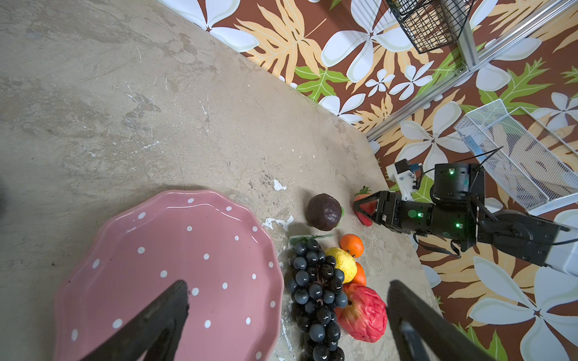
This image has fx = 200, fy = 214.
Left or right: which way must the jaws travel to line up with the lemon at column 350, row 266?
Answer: right
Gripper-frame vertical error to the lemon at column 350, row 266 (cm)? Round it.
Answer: down by 17 centimeters
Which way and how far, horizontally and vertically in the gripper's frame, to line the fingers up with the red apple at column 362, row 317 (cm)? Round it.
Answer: right by 10 centimeters, then down by 19 centimeters
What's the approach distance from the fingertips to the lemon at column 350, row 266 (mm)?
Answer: 162 millimeters
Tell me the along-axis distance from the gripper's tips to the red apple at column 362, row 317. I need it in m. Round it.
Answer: 0.10 meters
